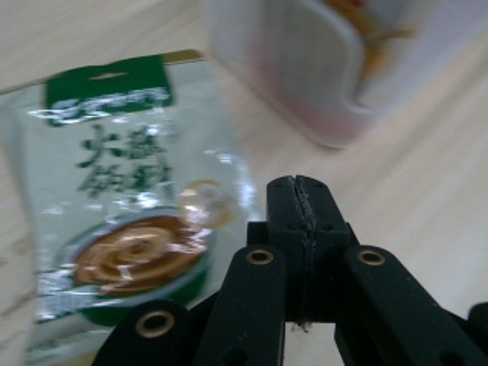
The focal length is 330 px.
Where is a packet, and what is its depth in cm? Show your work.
Position in the image: (128, 168)
Edge pixels: (29, 220), (254, 188)
Apparent size = sqrt((254 - 29)^2 + (220 - 188)^2) = 227 px
Actual size ≈ 11.3 cm
Depth = focal length * actual size / apparent size = 330 * 11.3 / 227 = 16.4 cm
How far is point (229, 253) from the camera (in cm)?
16.7
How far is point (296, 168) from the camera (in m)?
0.202
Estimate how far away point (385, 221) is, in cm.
19.2
